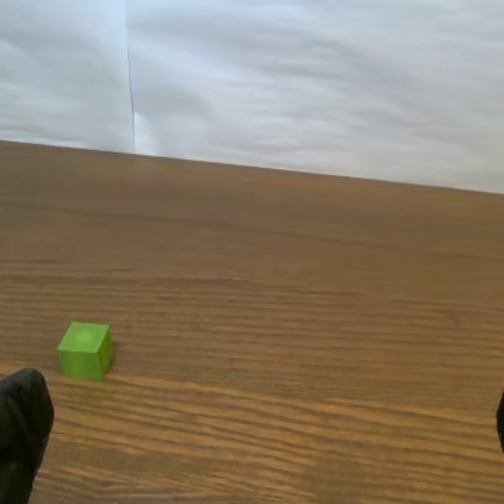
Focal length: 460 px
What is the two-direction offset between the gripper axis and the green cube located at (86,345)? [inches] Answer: You'd move 5.0 inches left and 4.8 inches down.
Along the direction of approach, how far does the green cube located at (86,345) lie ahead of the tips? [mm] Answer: 163 millimeters or so.
